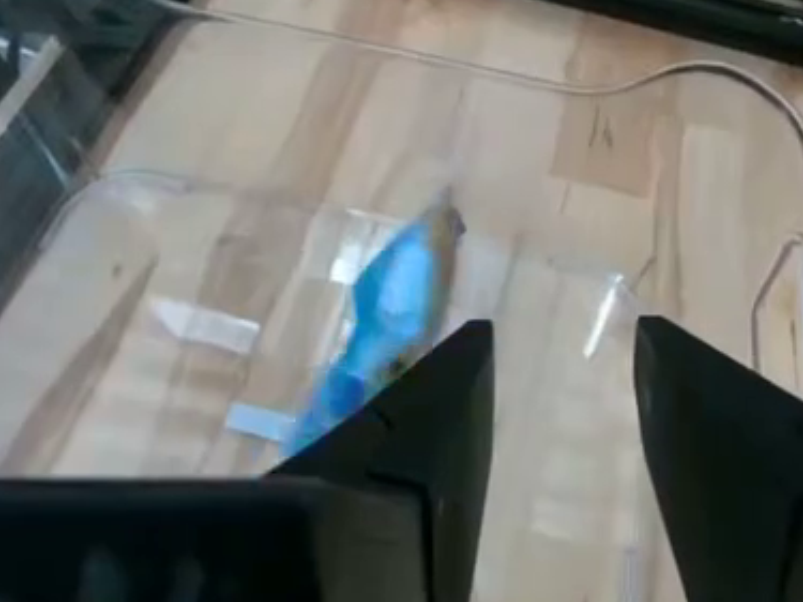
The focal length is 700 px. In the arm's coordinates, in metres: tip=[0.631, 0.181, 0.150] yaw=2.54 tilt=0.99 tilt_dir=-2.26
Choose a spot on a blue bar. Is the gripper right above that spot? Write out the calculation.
Blue bar: pixel (377, 315)
Spot straight below the gripper: (484, 547)
Gap right in the picture ≈ -0.042 m
Gap up in the picture ≈ 0.075 m
Picture right, in the arm's axes = (cos(yaw), sin(yaw)) = (cos(2.54), sin(2.54)) = (-0.824, 0.566)
Picture up, in the arm's axes = (-sin(yaw), cos(yaw)) = (-0.566, -0.824)
Move = gap right × picture right + gap up × picture up = -0.042 × (-0.824, 0.566) + 0.075 × (-0.566, -0.824) = (-0.008, -0.086) m
Goal = tip + move = (0.631, 0.181) + (-0.008, -0.086) = (0.623, 0.095) m
Length of the move = √((-0.008)² + (-0.086)²) = 0.086 m
Lined up (within 0.02 m)? 0.086 ≥ 0.02, so no
